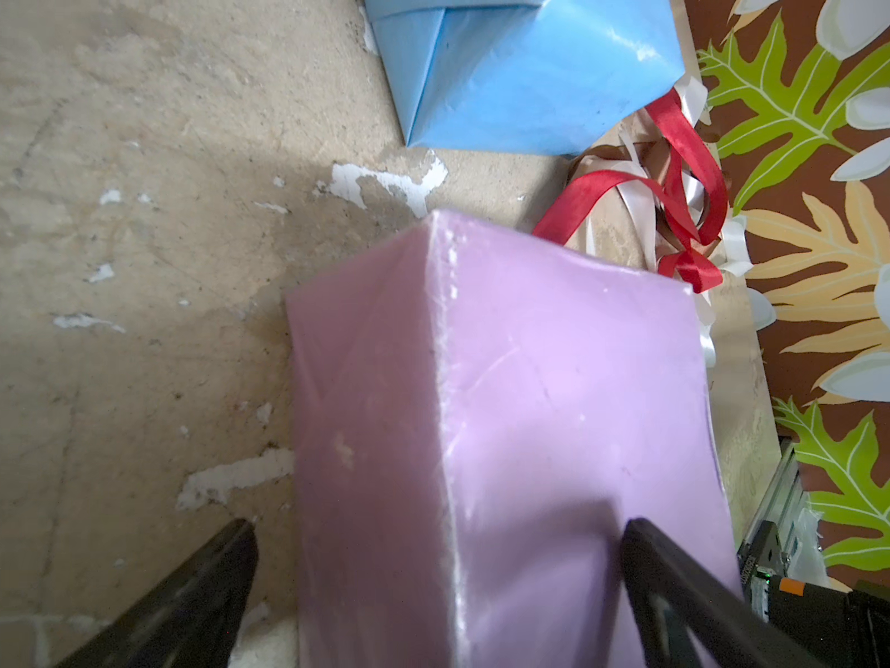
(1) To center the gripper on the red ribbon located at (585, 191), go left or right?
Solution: right
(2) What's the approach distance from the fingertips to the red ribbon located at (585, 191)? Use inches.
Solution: around 6 inches
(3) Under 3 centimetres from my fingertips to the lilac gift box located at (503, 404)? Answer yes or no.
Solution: no
